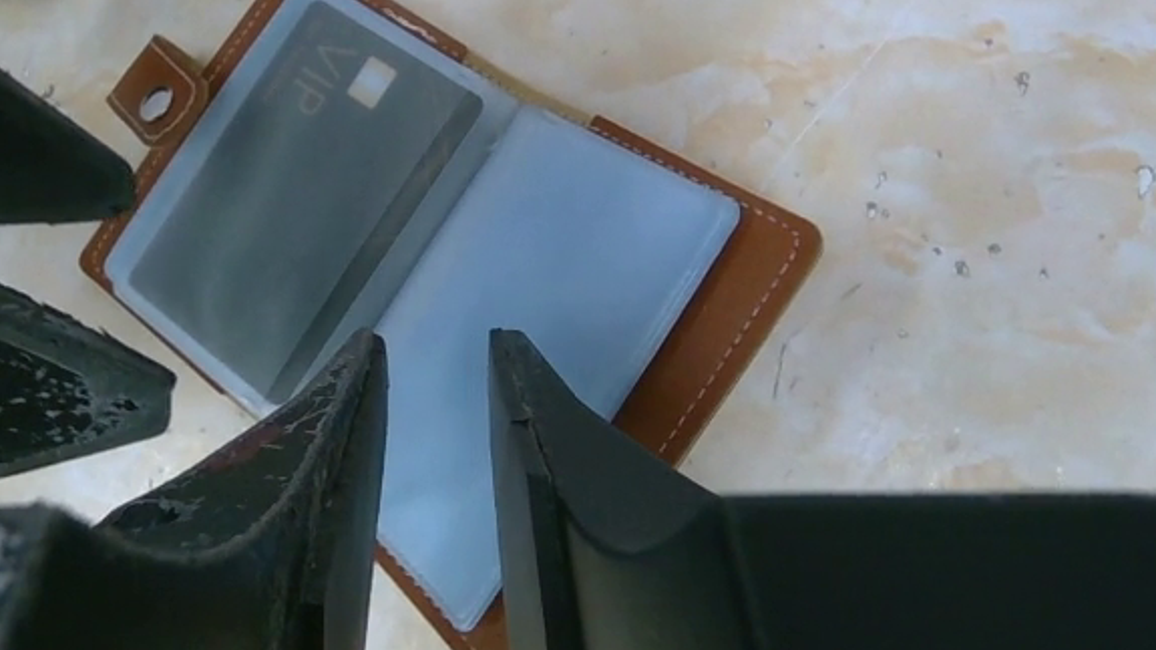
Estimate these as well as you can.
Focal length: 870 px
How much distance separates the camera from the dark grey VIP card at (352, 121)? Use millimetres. 208 millimetres
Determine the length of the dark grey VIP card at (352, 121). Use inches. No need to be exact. 3 inches
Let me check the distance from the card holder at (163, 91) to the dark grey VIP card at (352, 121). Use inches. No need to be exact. 2 inches
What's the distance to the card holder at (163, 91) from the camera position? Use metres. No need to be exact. 0.21 metres
